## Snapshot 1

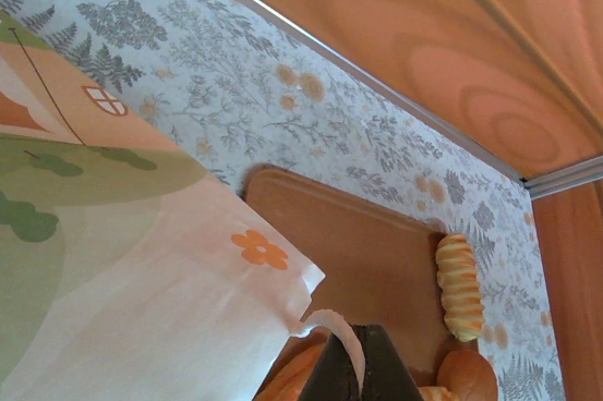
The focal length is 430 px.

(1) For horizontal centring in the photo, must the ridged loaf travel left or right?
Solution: left
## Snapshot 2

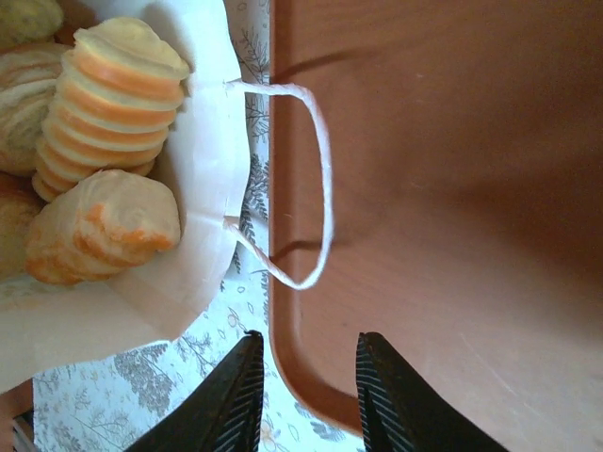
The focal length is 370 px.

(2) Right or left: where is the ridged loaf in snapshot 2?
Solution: left
